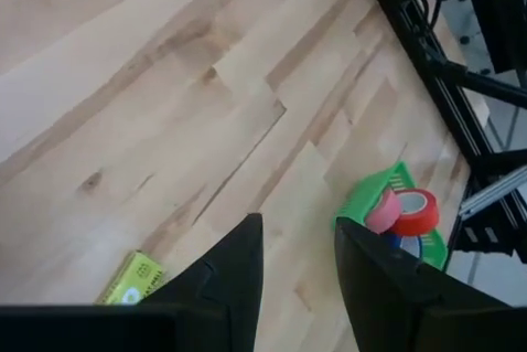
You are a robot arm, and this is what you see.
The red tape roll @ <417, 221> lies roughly 0.335 meters from the fingertips.
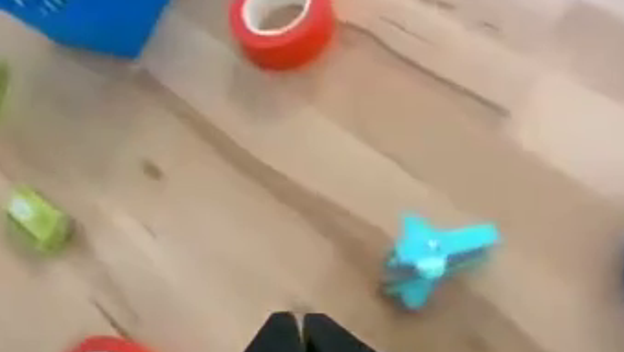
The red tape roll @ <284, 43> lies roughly 0.283 meters from the fingertips.
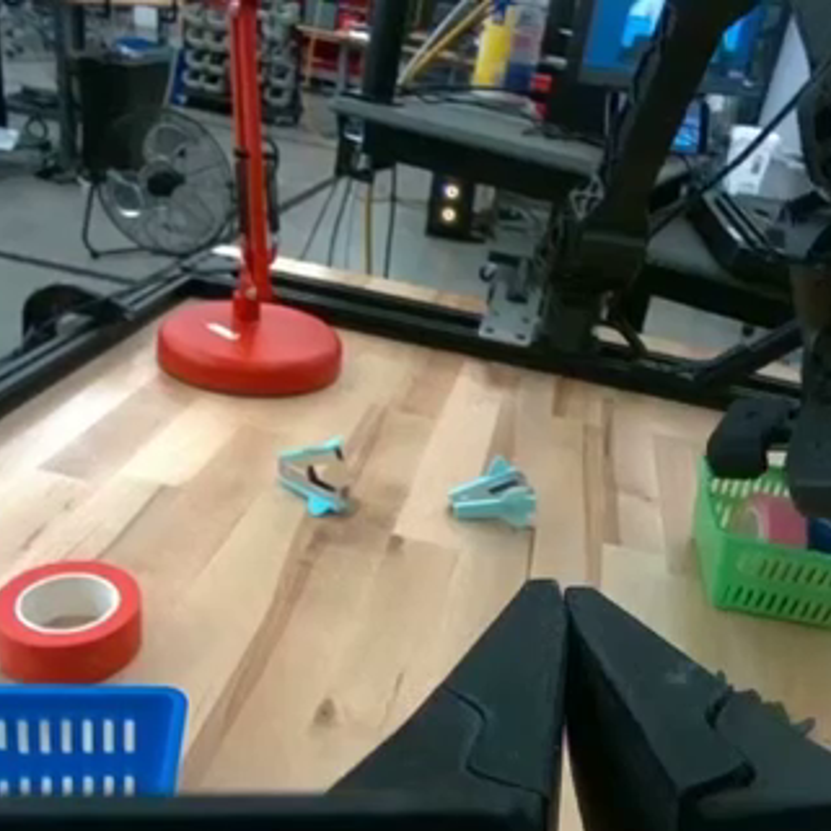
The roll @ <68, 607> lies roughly 0.363 meters from the fingertips.
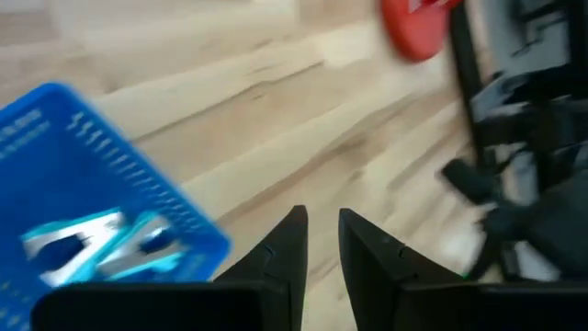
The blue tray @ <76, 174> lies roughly 0.209 meters from the fingertips.
